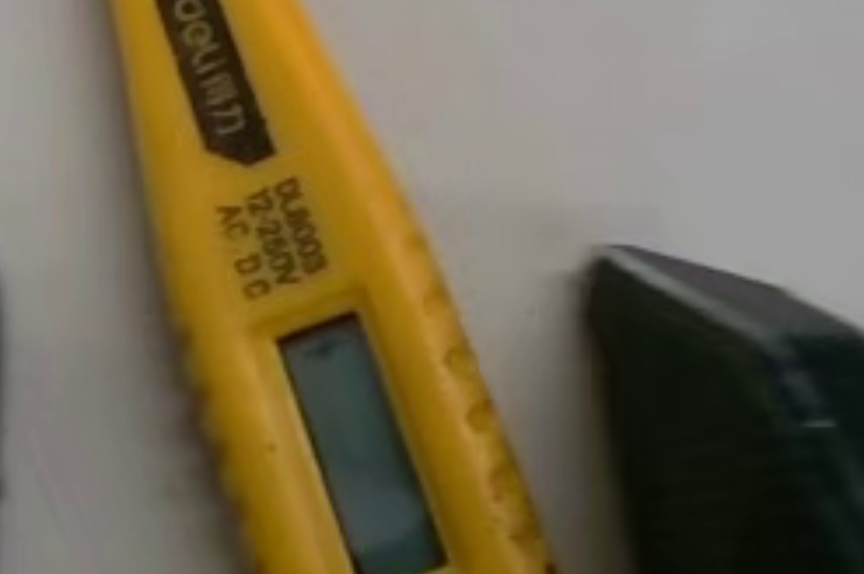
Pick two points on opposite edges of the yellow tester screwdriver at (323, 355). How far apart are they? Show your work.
Real span ~ 1.8 cm
Endpoints: (201, 402), (453, 306)
Span in pixels = sqrt((453 - 201)**2 + (402 - 306)**2) = 270 px
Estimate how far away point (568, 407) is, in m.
0.097
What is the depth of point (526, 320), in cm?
9.9
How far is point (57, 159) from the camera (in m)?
0.105
